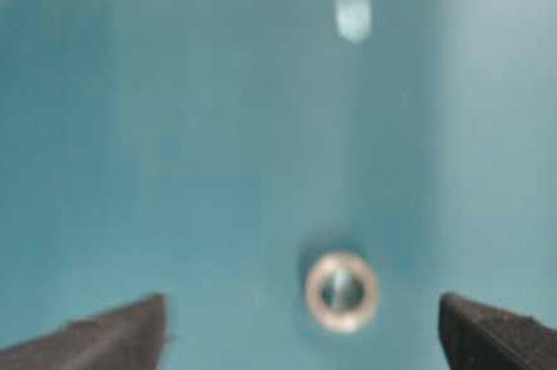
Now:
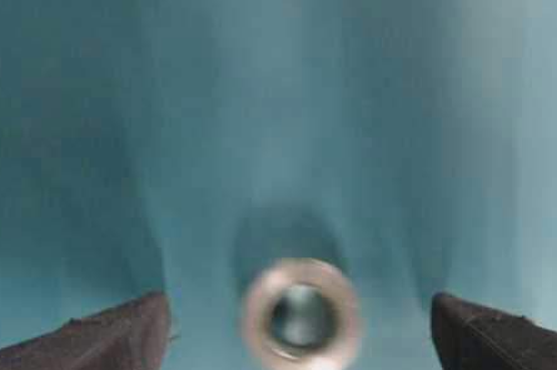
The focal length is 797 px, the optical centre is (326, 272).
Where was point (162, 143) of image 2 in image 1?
[265, 187]
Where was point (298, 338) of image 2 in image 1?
[344, 307]
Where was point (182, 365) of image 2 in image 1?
[270, 324]
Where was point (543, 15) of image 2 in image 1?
[495, 120]
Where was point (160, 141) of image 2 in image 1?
[264, 186]
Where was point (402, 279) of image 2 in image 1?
[409, 275]
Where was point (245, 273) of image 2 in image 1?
[312, 267]
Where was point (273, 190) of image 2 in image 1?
[331, 218]
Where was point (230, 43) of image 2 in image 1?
[308, 130]
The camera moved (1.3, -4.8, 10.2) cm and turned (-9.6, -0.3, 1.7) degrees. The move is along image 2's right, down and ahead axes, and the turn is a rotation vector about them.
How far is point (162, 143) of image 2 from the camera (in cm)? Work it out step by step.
In image 1: (265, 187)
Lens distortion: small
Without the rotation = (265, 187) rotated by (9.6, 0.3, -1.7) degrees = (263, 50)
Parallax in x = 263 - 162 = 101 px
Pixels from centre = 263 - 326 = -63 px
Depth = (focal length * move right - pixels from centre * move ahead) / parallax = (797 * 1.3 - (-63) * 10.2) / 101 = (1036.1 - (-642.6)) / 101 = 1678.7 / 101 = 16.6 cm
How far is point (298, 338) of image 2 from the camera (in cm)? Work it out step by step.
In image 1: (344, 307)
Lens distortion: small
Without the rotation = (344, 307) rotated by (9.6, 0.3, -1.7) degrees = (347, 172)
Parallax in y = 172 - 338 = -166 px
Pixels from centre = 172 - 272 = -100 px
Depth = (focal length * move down - pixels from centre * move ahead) / parallax = (797 * (-4.8) - (-100) * 10.2) / (-166) = (-3825.6 - (-1020)) / (-166) = -2805.6 / (-166) = 16.9 cm
